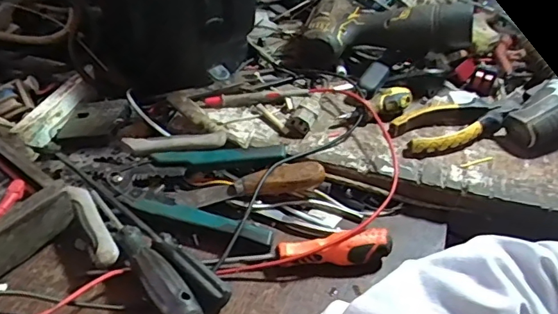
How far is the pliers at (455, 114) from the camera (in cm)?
52.7
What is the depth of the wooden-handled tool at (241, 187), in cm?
45.6
